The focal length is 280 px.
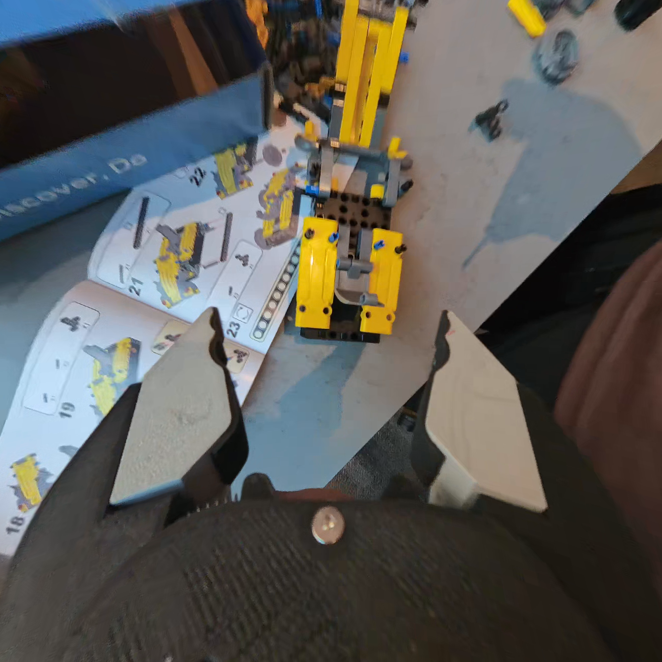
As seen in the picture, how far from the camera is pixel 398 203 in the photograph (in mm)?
230

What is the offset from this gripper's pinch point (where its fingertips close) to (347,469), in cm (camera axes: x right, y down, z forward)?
(5.5, 48.8, 79.5)

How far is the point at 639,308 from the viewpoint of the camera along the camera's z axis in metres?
0.20

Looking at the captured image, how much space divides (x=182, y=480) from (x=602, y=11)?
486 millimetres

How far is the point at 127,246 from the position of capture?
0.595 ft

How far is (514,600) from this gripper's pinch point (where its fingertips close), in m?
0.13

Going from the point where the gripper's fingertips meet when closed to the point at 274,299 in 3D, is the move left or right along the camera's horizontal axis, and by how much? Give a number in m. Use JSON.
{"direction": "left", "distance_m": 0.040}

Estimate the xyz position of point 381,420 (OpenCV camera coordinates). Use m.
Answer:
(0.042, 0.075, 0.233)

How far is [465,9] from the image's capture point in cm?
23.5

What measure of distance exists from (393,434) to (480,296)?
827mm

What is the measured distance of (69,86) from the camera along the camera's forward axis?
175 mm

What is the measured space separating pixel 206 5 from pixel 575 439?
1.257 ft

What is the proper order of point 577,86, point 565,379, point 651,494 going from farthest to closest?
point 577,86 → point 565,379 → point 651,494

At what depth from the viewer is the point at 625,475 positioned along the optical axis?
17.6cm

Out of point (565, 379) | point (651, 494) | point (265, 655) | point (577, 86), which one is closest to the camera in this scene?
point (265, 655)

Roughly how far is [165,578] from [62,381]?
0.19 m

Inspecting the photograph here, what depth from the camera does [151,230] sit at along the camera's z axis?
186mm

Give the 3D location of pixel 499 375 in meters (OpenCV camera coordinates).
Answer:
(0.054, 0.014, 0.088)

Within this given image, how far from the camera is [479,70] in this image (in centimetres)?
24.0

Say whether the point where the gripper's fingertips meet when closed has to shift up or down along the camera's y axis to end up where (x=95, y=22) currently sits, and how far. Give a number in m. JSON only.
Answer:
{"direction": "up", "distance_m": 0.078}

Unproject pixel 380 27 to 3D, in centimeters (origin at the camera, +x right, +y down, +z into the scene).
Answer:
(3.1, -19.1, 17.5)

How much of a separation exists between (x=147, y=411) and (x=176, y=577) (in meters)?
0.04

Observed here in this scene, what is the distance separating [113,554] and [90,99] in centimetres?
25.7

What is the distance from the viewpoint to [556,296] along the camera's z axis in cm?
32.9

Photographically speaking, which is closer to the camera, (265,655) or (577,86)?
(265,655)

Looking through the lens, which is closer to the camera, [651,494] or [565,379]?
[651,494]

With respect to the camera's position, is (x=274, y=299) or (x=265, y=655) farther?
(x=274, y=299)
